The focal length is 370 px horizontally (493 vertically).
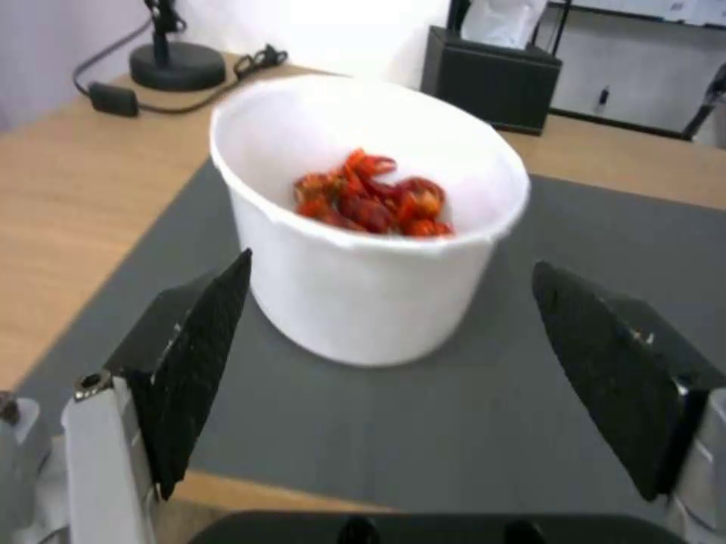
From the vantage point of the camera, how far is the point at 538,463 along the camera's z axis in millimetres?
226

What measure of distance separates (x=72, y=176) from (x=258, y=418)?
31.0 cm

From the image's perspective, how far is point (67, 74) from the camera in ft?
2.485

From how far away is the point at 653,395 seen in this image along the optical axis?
0.261 ft

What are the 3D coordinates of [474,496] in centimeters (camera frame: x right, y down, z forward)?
(6.5, 9.4, 20.8)

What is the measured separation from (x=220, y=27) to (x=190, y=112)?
30.3 centimetres

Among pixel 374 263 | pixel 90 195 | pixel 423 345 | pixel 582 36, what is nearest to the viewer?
pixel 374 263

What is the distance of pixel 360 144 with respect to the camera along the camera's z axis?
35.7 centimetres

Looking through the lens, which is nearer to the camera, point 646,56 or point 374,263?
point 374,263

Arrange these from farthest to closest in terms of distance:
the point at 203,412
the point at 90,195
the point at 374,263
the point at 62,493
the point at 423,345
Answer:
1. the point at 90,195
2. the point at 423,345
3. the point at 374,263
4. the point at 203,412
5. the point at 62,493

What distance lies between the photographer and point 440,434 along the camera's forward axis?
0.757 ft

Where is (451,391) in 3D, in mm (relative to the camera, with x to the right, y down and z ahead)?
(63, 60, 252)

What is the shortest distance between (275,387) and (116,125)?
15.24 inches

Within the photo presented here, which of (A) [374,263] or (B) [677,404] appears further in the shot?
(A) [374,263]

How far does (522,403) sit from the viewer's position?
0.832ft

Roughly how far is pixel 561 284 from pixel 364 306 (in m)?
0.120

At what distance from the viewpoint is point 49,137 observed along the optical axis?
0.420m

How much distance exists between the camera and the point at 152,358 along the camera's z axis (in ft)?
0.257

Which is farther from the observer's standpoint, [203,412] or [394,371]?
[394,371]

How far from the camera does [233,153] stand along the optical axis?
0.864ft

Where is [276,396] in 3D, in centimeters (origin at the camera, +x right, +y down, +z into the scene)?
(-5.3, 5.7, 23.4)

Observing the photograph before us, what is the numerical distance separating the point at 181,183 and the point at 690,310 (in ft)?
1.673

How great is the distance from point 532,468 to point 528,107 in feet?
1.691
